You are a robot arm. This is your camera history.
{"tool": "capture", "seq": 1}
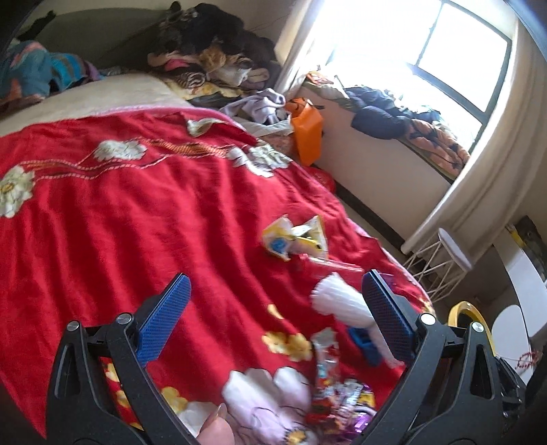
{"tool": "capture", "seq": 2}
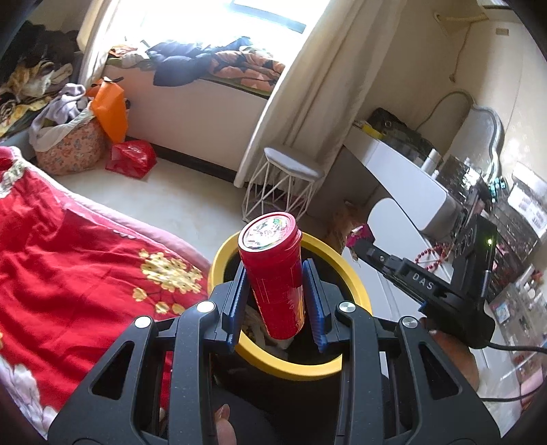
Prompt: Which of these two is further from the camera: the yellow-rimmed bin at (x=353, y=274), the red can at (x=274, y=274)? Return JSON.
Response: {"estimate": "yellow-rimmed bin"}

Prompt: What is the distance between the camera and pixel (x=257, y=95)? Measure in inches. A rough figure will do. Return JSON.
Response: {"estimate_in": 45}

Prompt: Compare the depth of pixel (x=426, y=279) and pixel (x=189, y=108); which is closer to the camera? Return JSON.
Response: {"estimate": "pixel (x=426, y=279)"}

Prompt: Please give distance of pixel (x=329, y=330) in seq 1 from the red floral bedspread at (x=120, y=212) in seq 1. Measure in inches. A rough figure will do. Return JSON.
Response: {"estimate_in": 10}

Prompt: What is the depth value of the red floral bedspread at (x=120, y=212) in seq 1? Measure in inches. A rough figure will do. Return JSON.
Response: {"estimate_in": 7}

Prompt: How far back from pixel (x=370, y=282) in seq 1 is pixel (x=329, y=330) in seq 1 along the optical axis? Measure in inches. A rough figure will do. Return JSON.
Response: {"estimate_in": 3}

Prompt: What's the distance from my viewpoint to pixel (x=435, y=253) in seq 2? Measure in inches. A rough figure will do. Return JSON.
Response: {"estimate_in": 17}

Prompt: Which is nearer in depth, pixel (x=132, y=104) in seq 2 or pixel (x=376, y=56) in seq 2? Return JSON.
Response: {"estimate": "pixel (x=376, y=56) in seq 2"}

